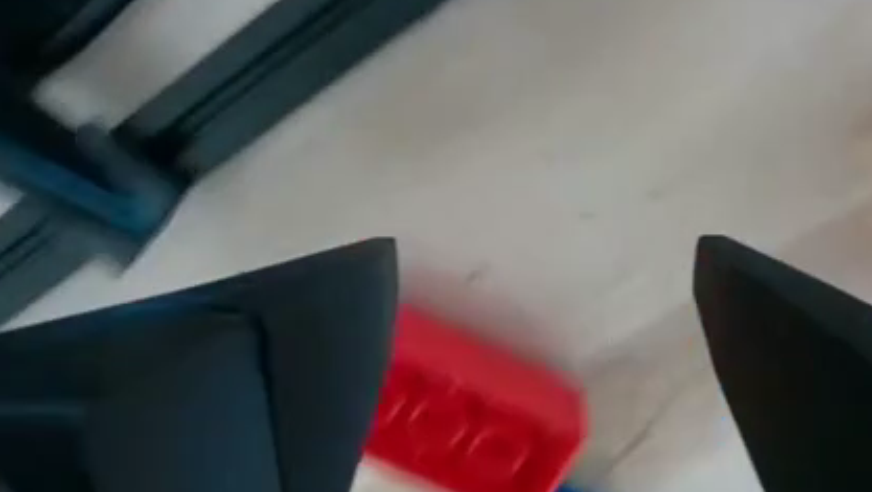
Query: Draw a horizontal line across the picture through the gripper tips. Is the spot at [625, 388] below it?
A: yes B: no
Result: A
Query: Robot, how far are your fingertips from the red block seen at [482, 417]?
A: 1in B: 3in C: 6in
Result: B
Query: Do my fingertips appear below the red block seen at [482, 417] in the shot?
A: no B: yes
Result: A
